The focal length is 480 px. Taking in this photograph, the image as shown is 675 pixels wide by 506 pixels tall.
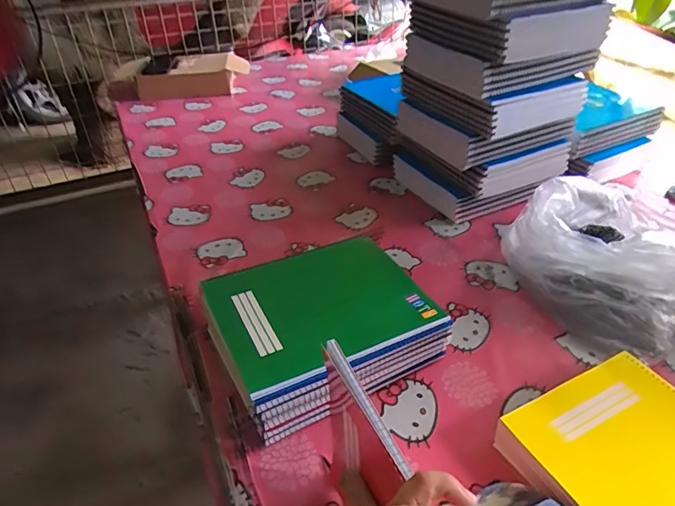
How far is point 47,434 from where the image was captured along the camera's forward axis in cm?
163.7

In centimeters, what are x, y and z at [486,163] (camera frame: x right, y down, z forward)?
(25.1, -15.1, 80.5)

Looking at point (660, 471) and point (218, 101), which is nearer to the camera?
point (660, 471)

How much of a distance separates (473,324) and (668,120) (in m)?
1.593

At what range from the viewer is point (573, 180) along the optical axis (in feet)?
2.361

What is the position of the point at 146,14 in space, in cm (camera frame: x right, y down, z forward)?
(-64.0, -79.8, 160.5)

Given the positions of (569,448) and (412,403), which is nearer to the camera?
(569,448)

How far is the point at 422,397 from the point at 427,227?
1.238 feet

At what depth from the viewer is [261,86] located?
5.089ft

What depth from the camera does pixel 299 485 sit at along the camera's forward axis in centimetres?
49.0

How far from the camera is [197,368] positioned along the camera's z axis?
1.994 feet

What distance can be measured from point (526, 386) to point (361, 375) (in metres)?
0.211

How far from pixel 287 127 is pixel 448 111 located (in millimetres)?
519

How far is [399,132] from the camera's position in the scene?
964 mm

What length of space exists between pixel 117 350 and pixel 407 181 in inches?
52.26

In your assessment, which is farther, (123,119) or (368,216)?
(123,119)

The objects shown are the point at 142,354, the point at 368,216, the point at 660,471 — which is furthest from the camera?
the point at 142,354

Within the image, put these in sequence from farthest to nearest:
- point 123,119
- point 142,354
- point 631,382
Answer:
1. point 142,354
2. point 123,119
3. point 631,382

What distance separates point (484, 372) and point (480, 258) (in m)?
0.248

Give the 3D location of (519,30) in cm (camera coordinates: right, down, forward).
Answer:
(25.6, -31.3, 67.1)

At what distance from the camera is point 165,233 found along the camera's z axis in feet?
2.853

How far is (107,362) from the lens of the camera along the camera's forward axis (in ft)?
5.708

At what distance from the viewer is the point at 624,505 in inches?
17.30
